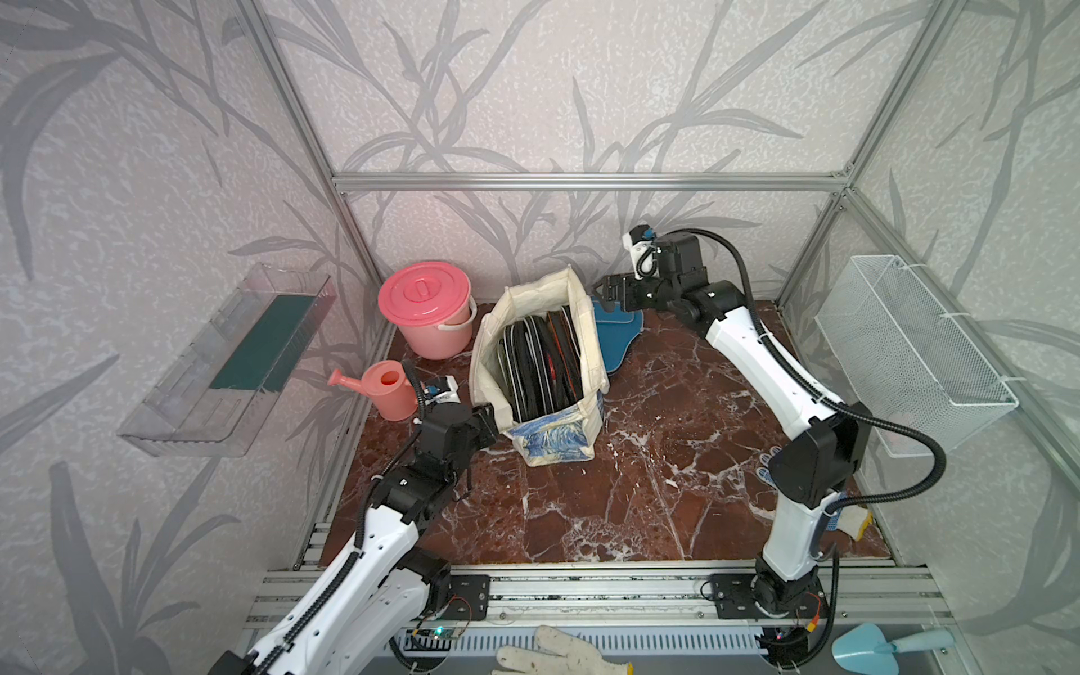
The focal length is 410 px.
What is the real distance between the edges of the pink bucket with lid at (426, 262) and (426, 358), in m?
0.246
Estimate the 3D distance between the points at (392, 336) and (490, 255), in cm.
36.2
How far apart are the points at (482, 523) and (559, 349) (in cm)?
39.0
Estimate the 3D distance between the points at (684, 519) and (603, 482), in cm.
17.7
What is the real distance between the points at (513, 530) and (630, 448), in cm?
30.6
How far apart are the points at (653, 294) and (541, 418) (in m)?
0.291
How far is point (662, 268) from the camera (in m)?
0.650
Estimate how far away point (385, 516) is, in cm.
51.8
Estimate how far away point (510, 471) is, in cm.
90.7
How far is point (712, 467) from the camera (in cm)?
91.8
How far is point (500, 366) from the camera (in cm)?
90.8
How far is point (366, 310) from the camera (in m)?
1.145
